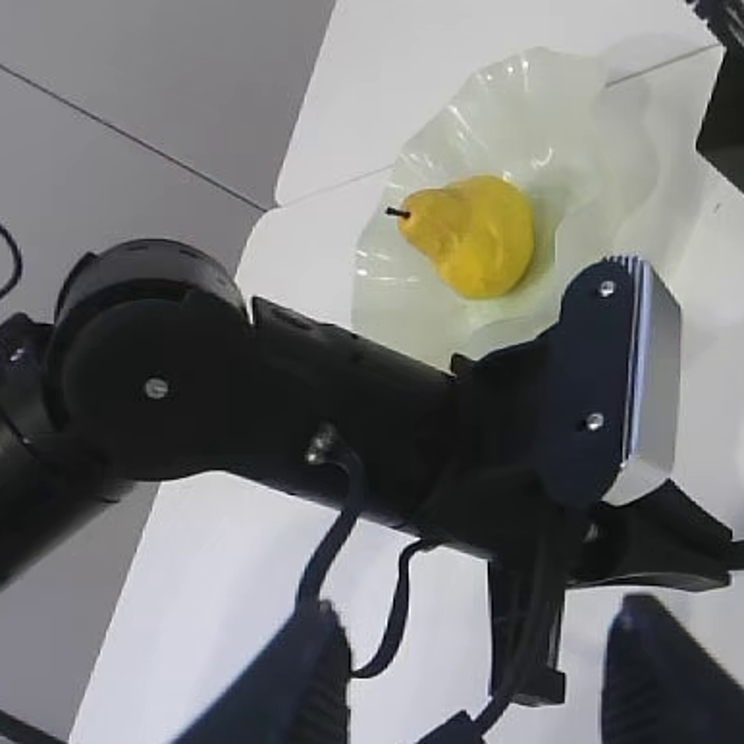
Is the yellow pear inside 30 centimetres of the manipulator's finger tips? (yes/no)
no

